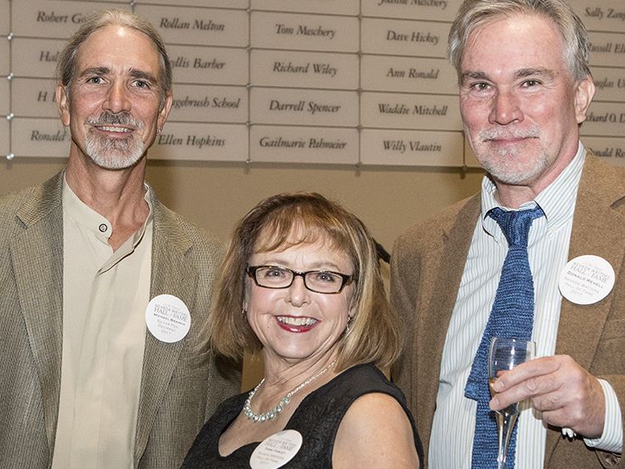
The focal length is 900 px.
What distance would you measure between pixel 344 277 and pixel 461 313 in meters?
0.38

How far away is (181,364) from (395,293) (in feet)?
2.21

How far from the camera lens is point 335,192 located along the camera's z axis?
570cm

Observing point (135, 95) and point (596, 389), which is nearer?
point (596, 389)

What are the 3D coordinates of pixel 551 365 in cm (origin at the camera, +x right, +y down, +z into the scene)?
(47, 26, 176)

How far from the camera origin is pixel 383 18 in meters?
5.79

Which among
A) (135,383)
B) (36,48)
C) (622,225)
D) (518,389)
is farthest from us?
(36,48)

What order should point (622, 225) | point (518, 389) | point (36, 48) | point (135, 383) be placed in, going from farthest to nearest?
point (36, 48) → point (135, 383) → point (622, 225) → point (518, 389)

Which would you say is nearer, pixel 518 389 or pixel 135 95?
pixel 518 389

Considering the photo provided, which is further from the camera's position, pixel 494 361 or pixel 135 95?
pixel 135 95

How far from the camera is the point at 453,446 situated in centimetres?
218

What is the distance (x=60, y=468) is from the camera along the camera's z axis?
245cm

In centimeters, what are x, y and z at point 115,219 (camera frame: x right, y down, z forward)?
(-58, -5, 265)

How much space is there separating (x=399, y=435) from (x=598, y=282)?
595mm

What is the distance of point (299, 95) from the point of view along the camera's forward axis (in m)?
5.64

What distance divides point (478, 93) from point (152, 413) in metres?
1.24

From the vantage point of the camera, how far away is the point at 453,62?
7.99ft

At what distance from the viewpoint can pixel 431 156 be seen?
5857 millimetres

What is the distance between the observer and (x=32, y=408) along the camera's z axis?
2415mm

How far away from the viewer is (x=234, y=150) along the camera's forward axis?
5581 millimetres

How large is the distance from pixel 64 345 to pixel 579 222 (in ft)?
4.66

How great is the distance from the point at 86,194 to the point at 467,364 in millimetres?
1215

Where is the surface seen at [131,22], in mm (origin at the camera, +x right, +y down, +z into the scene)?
(-533, -625, 2660)
